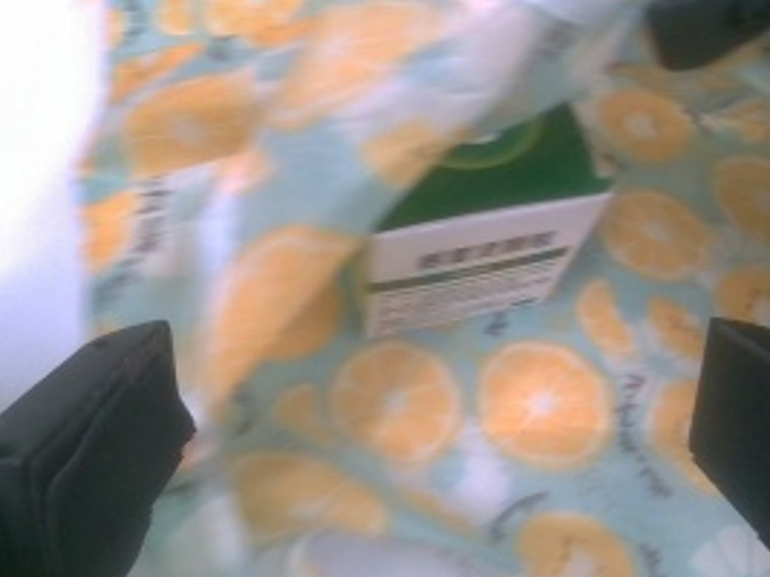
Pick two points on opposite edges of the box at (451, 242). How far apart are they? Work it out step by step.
Real size ≈ 7.8 cm
Edge pixels: (367, 276), (605, 182)
Apparent size = √((605 - 367)² + (276 - 182)²) = 256 px
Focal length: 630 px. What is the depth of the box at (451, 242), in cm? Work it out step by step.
Distance from the camera = focal length · real size / apparent size = 630 · 7.8 / 256 = 19.2 cm
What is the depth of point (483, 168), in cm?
18.7
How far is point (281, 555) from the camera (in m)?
0.205
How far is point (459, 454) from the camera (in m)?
0.225
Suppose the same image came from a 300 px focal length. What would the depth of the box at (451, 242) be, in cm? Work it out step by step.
Distance from the camera = focal length · real size / apparent size = 300 · 7.8 / 256 = 9.1 cm
